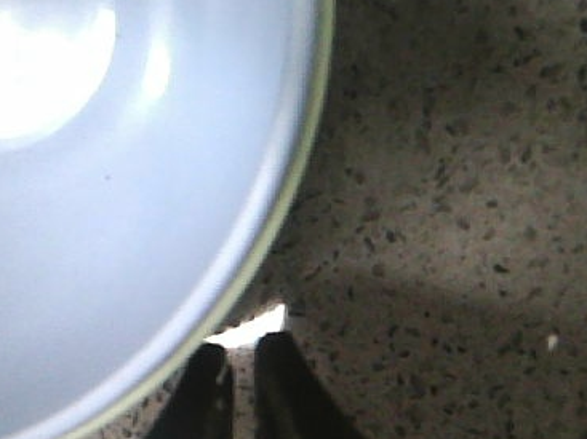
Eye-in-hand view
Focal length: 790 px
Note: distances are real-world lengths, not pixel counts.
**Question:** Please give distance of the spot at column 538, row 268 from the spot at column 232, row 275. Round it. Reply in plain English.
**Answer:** As the crow flies, the spot at column 538, row 268 to the spot at column 232, row 275 is 7 centimetres.

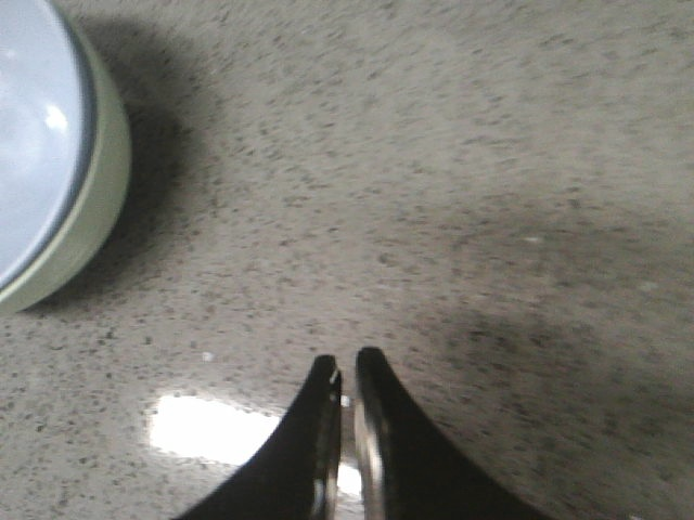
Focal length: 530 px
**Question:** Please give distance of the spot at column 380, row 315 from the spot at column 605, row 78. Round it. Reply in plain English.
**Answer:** As the crow flies, the spot at column 380, row 315 to the spot at column 605, row 78 is 13 centimetres.

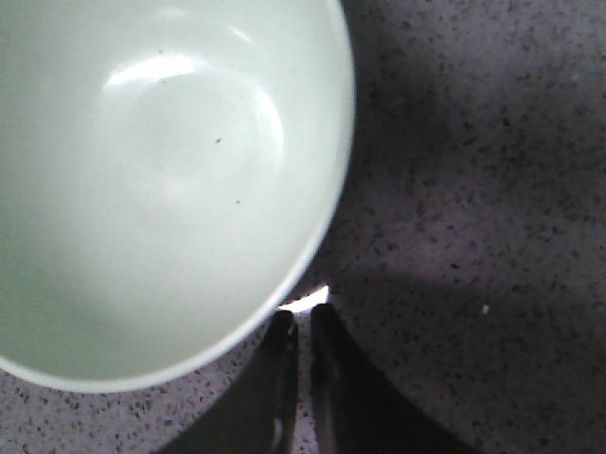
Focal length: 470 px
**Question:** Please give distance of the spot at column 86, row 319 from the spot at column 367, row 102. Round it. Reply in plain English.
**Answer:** As the crow flies, the spot at column 86, row 319 to the spot at column 367, row 102 is 11 centimetres.

